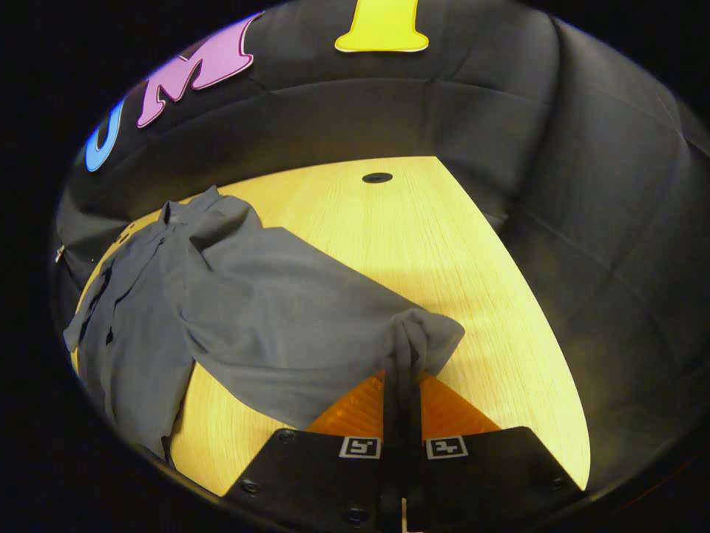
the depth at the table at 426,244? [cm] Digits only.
25.1

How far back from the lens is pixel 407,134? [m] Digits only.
0.449

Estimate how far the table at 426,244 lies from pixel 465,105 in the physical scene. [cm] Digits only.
40.4

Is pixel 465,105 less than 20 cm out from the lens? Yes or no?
No

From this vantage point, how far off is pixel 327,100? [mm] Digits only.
370

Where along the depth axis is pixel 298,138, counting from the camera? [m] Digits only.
0.454

